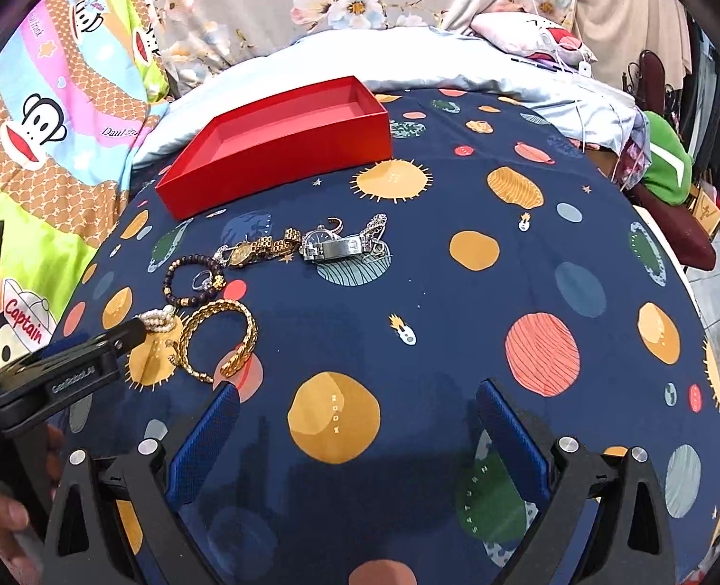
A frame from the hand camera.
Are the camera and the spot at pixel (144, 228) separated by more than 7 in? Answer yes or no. yes
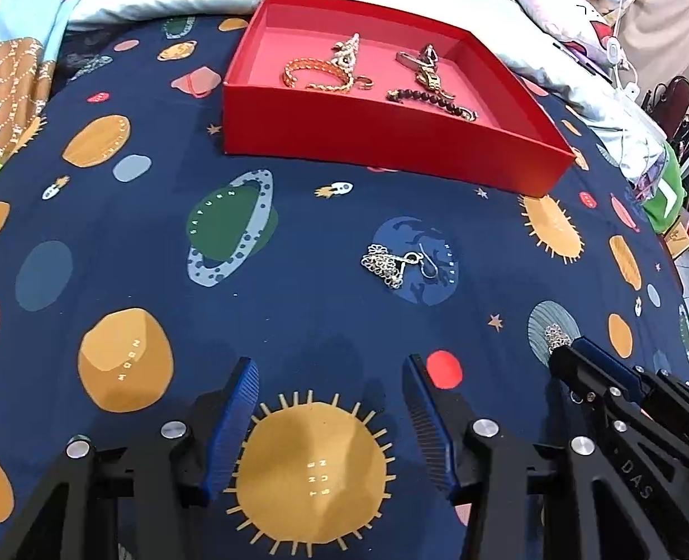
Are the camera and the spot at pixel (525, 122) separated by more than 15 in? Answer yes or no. no
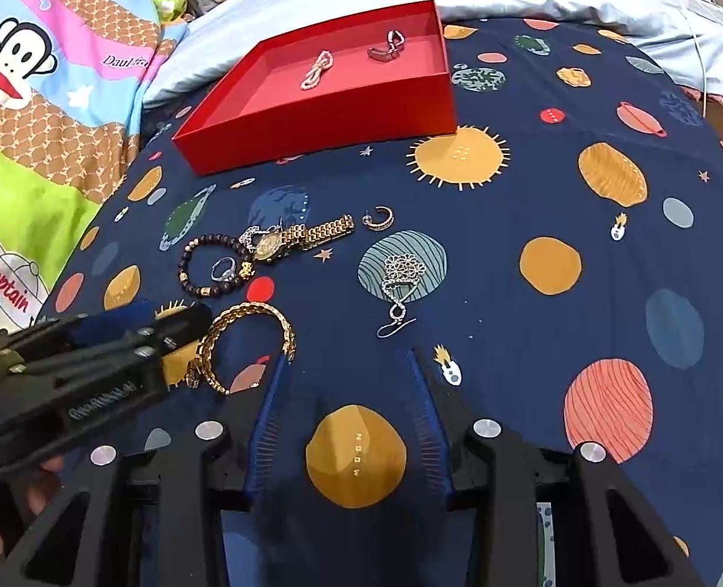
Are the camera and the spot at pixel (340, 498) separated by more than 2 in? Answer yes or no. yes
